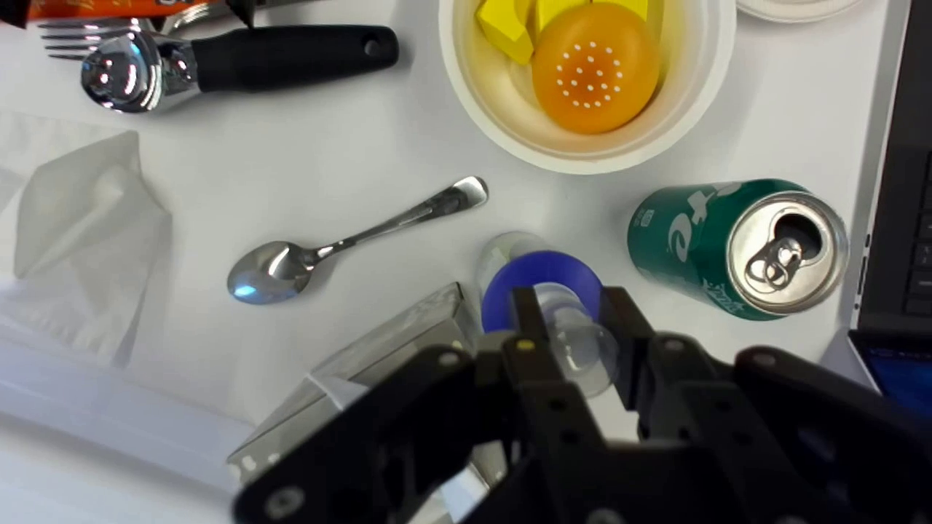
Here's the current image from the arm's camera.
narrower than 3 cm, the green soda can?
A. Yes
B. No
B.
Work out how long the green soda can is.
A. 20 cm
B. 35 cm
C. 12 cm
C.
